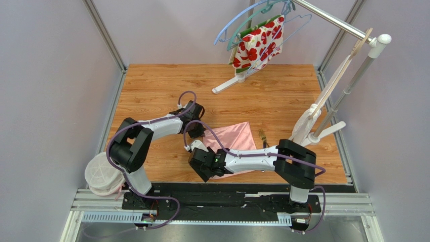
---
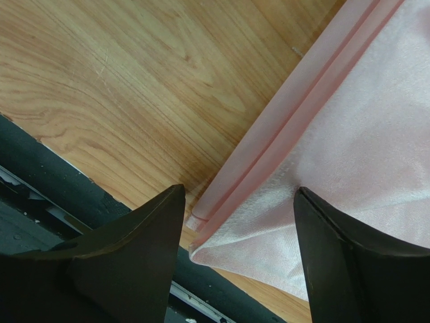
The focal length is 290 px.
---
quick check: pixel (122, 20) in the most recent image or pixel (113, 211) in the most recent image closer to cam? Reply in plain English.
Between pixel (113, 211) in the most recent image and pixel (122, 20) in the most recent image, the nearer to the camera turns out to be pixel (122, 20) in the most recent image.
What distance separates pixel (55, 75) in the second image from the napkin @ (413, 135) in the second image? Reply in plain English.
The Euclidean distance from pixel (55, 75) in the second image to the napkin @ (413, 135) in the second image measures 176 mm.
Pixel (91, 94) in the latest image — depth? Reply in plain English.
Pixel (91, 94) in the latest image lies at roughly 139 mm from the camera.
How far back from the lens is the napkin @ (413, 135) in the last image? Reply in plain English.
The napkin @ (413, 135) in the last image lies at roughly 140 mm from the camera.
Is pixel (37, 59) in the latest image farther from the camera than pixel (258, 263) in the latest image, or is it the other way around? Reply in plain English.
Between pixel (37, 59) in the latest image and pixel (258, 263) in the latest image, the greater distance from the camera belongs to pixel (258, 263) in the latest image.
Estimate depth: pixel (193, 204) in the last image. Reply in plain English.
The camera is separated from pixel (193, 204) in the last image by 161 mm.
